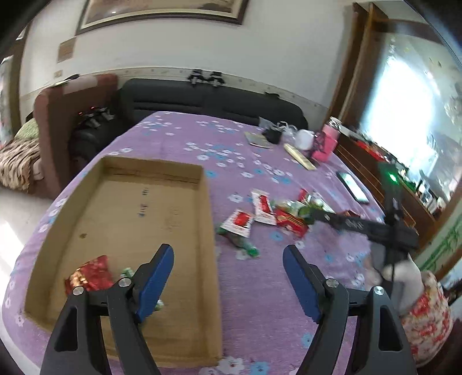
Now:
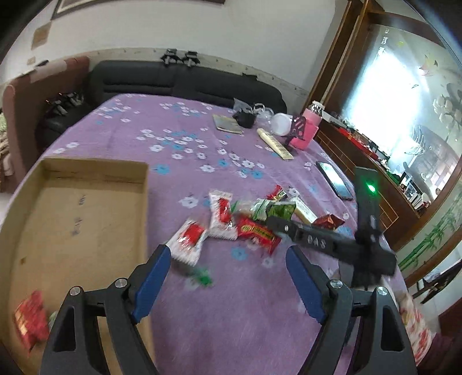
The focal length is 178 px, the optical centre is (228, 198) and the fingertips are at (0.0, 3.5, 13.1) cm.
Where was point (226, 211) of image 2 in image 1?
[266, 204]
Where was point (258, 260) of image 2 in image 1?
[292, 242]
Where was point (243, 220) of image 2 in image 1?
[279, 212]
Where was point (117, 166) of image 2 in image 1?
[177, 167]
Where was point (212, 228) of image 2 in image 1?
[257, 215]
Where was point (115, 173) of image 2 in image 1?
[174, 173]
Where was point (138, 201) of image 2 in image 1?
[195, 195]
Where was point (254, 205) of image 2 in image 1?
[287, 202]
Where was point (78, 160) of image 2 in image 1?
[141, 159]
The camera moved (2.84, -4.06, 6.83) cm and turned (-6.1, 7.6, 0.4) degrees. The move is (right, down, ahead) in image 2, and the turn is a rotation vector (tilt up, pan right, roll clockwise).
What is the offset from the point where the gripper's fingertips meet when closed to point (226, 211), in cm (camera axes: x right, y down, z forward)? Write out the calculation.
In image 1: (266, 204)
Lens distortion: small
Without the rotation = (266, 204) rotated by (6.1, -7.6, -0.4) degrees = (242, 185)
Parallax in y = 185 - 211 = -26 px
Pixels from centre = 185 - 198 = -13 px
Depth = (focal length × move down - pixels from centre × move ahead) / parallax = (178 × (-4.06) - (-13) × 6.83) / (-26) = (-722.68 - (-88.79)) / (-26) = -633.89 / (-26) = 24.4 cm
Right of the camera = (x - centre x) × depth / focal length = (226 - 228) × 24.4 / 178 = -0.3 cm
Down from the camera = (y - centre y) × depth / focal length = (211 - 198) × 24.4 / 178 = 1.8 cm
Offset = (right, down, depth) - fingertips = (-0.3, 1.8, 24.4) - (0.0, 3.5, 13.1) = (-0.3, -1.7, 11.3) cm
If I closed now, would that point be between the fingertips? no
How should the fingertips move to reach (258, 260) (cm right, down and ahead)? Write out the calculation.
In image 1: (292, 242)
Lens distortion: small
Without the rotation = (292, 242) rotated by (6.1, -7.6, -0.4) degrees = (266, 221)
Parallax in y = 221 - 260 = -39 px
Pixels from centre = 221 - 198 = 23 px
Depth = (focal length × move down - pixels from centre × move ahead) / parallax = (178 × (-4.06) - 23 × 6.83) / (-39) = (-722.68 - 157.09) / (-39) = -879.77 / (-39) = 22.6 cm
Right of the camera ≈ 4.1 cm
Down from the camera ≈ 8.2 cm
Offset = (right, down, depth) - fingertips = (4.1, 8.2, 22.6) - (0.0, 3.5, 13.1) = (4.1, 4.7, 9.5) cm
If I closed now, would that point be between the fingertips? no
